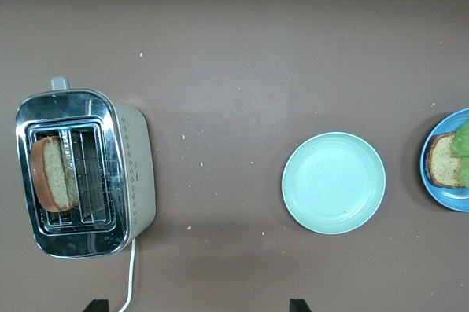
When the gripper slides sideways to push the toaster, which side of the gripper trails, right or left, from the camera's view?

right

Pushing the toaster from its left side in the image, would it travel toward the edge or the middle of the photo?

the middle

